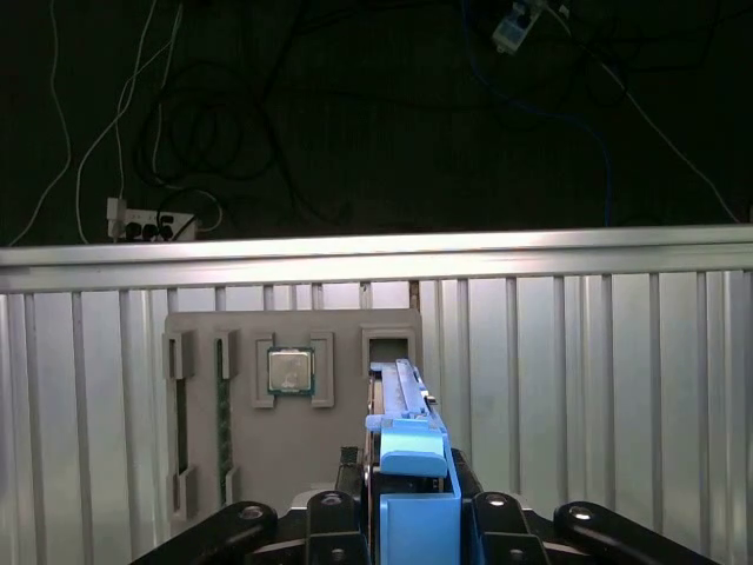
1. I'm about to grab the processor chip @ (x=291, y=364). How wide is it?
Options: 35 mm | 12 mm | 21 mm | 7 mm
35 mm
